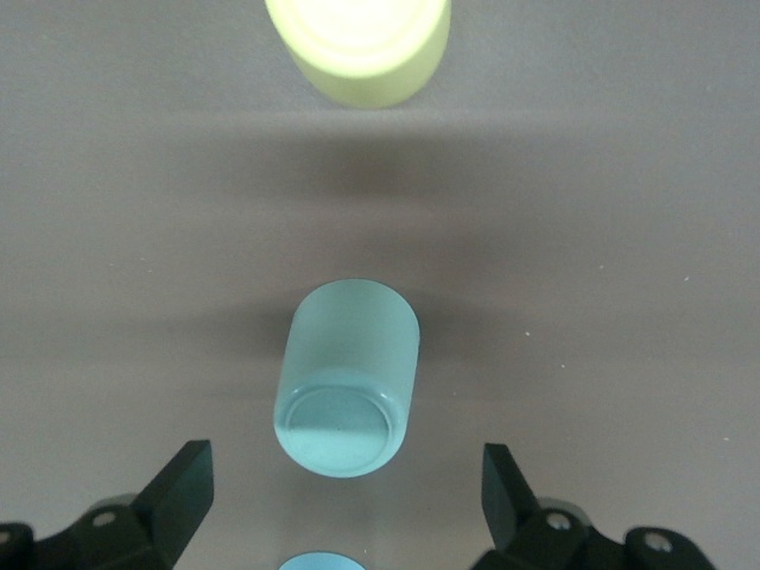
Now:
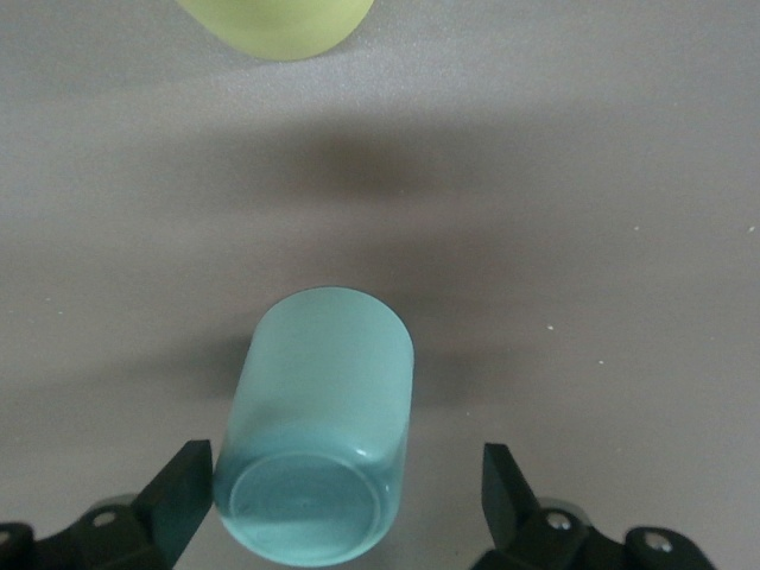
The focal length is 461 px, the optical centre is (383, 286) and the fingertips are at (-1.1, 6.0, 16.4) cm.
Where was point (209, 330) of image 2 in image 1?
[263, 301]
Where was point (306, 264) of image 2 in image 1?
[342, 257]
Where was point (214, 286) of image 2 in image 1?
[271, 266]
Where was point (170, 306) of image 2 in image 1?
[235, 277]
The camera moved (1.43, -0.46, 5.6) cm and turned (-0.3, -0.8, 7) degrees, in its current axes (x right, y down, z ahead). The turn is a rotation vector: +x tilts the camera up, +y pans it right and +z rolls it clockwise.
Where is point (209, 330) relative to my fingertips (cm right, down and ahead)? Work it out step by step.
In image 1: (263, 301)
Lens distortion: small
With the camera's turn undone = (263, 301) rotated by (0.3, 0.8, -7) degrees = (272, 313)
Shift in x = 272 - 209 = 63 px
Pixels from centre = 272 - 383 = -111 px
Depth = (focal length * move right - pixels from centre * move ahead) / shift = (461 * 1.43 - (-111) * 5.6) / 63 = (659.23 - (-621.6)) / 63 = 1280.83 / 63 = 20.3 cm
Right of the camera = (x - centre x) * depth / focal length = (209 - 383) * 20.3 / 461 = -7.7 cm
Down from the camera = (y - centre y) * depth / focal length = (330 - 286) * 20.3 / 461 = 1.9 cm
From the fingertips = (right, down, depth) - fingertips = (-7.7, 1.9, 20.3) - (-1.1, 6.0, 16.4) = (-6.6, -4.1, 3.9) cm
Is that point where the fingertips would close? no
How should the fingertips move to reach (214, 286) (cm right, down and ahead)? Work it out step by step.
In image 1: (271, 266)
Lens distortion: small
With the camera's turn undone = (271, 266) rotated by (0.3, 0.8, -7) degrees = (276, 277)
Shift in x = 276 - 214 = 62 px
Pixels from centre = 276 - 383 = -107 px
Depth = (focal length * move right - pixels from centre * move ahead) / shift = (461 * 1.43 - (-107) * 5.6) / 62 = (659.23 - (-599.2)) / 62 = 1258.43 / 62 = 20.3 cm
Right of the camera = (x - centre x) * depth / focal length = (214 - 383) * 20.3 / 461 = -7.4 cm
Down from the camera = (y - centre y) * depth / focal length = (286 - 286) * 20.3 / 461 = 0.0 cm
From the fingertips = (right, down, depth) - fingertips = (-7.4, 0.0, 20.3) - (-1.1, 6.0, 16.4) = (-6.3, -6.0, 3.9) cm
Is that point where the fingertips would close? no
